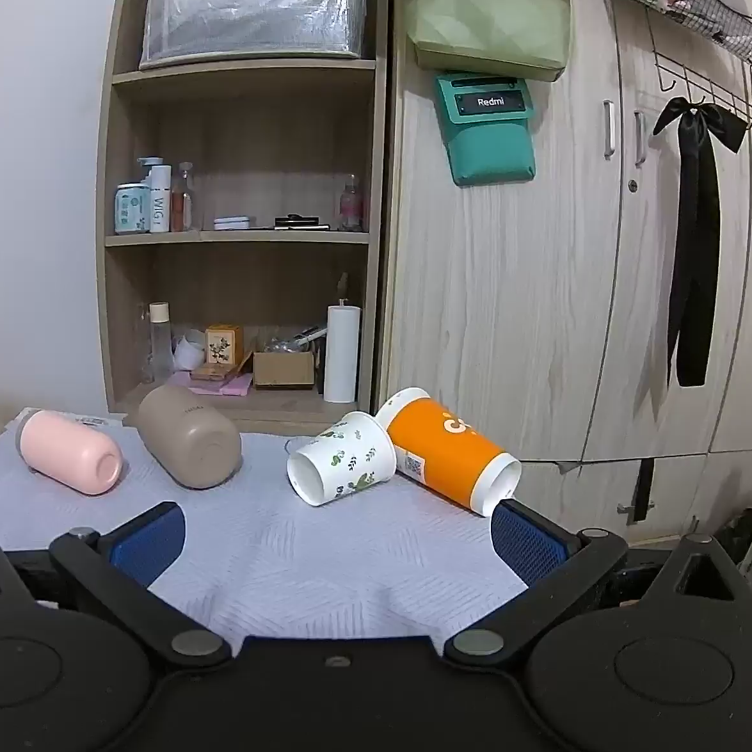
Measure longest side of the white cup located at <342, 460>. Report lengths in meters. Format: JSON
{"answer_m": 0.100}
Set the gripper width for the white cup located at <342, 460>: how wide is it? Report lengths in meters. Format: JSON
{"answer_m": 0.061}
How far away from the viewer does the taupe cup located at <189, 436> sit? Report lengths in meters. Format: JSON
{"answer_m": 0.405}
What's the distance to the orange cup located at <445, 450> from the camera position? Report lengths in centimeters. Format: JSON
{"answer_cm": 42.3}
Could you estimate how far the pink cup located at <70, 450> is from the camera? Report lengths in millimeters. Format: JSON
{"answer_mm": 388}
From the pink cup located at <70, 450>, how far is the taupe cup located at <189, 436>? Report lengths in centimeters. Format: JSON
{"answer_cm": 11.7}
